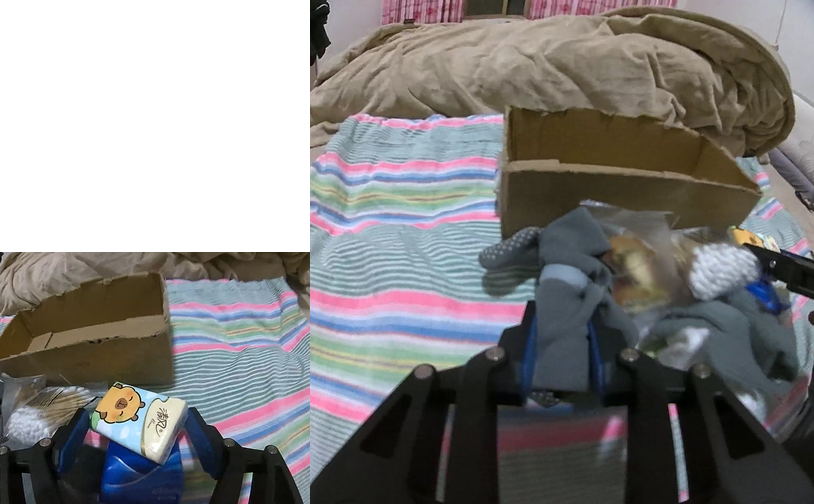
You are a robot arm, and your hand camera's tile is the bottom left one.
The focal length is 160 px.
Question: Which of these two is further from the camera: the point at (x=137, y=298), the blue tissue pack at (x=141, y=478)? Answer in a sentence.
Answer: Of the point at (x=137, y=298) and the blue tissue pack at (x=141, y=478), the one with the larger depth is the point at (x=137, y=298).

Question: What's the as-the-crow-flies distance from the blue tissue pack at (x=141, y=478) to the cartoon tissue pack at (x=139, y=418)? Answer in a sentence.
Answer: In the real scene, the blue tissue pack at (x=141, y=478) and the cartoon tissue pack at (x=139, y=418) are separated by 0.044 metres, point to point.

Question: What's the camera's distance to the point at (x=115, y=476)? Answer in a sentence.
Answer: The z-distance from the camera to the point at (x=115, y=476) is 0.098 metres.

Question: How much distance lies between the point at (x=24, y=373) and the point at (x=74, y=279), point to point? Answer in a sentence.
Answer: The distance separating the point at (x=24, y=373) and the point at (x=74, y=279) is roughly 0.261 metres.

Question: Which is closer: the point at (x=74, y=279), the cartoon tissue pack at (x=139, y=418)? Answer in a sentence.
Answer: Of the point at (x=74, y=279) and the cartoon tissue pack at (x=139, y=418), the camera is closer to the cartoon tissue pack at (x=139, y=418).

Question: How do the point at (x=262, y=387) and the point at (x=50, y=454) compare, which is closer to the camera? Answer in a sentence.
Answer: Out of the point at (x=262, y=387) and the point at (x=50, y=454), closest to the camera is the point at (x=50, y=454).

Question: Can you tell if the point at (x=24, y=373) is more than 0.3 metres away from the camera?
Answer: no

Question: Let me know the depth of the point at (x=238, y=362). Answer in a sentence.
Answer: Measured from the camera, the point at (x=238, y=362) is 0.170 metres away.

